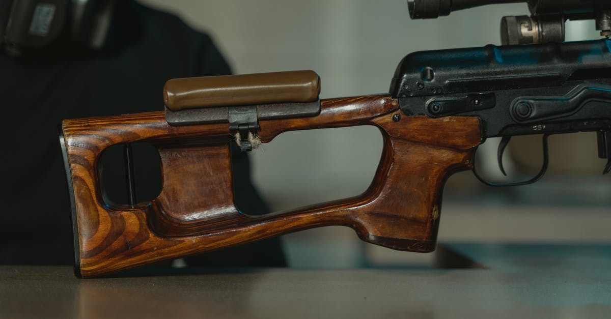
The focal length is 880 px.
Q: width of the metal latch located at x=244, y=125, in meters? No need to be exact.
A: 0.02 meters.
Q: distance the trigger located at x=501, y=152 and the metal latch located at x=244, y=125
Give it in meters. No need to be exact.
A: 0.20 meters.
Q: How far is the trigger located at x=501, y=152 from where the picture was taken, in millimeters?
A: 694 millimeters.
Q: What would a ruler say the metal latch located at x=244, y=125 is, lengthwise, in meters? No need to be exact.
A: 0.03 meters.
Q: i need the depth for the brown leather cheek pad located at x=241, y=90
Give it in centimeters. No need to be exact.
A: 65 centimeters.
